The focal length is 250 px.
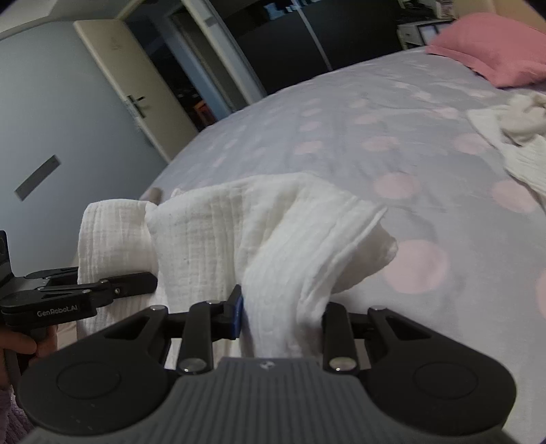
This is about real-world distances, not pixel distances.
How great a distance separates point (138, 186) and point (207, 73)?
6.857ft

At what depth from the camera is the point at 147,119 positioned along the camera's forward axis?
1.87m

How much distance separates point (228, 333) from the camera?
0.294 feet

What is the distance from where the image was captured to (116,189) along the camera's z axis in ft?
5.60

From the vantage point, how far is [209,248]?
0.15 meters

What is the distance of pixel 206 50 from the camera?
293.5 centimetres

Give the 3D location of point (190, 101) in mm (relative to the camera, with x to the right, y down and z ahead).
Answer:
(-1152, -1795, 3159)

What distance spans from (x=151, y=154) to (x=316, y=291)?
7.716 ft

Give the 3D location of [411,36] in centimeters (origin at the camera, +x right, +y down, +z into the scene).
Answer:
(97.5, -135.1, 120.6)

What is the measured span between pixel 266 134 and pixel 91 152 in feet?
5.01

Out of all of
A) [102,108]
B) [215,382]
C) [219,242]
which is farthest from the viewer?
[102,108]

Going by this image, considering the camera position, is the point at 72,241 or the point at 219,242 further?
the point at 72,241

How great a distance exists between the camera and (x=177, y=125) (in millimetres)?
2271

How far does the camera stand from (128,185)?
181.2 cm

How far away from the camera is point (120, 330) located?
0.225 ft

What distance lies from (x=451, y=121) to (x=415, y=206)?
27.7cm

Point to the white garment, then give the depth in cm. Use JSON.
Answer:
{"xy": [239, 232], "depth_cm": 14.2}

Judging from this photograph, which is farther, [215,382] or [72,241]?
[72,241]
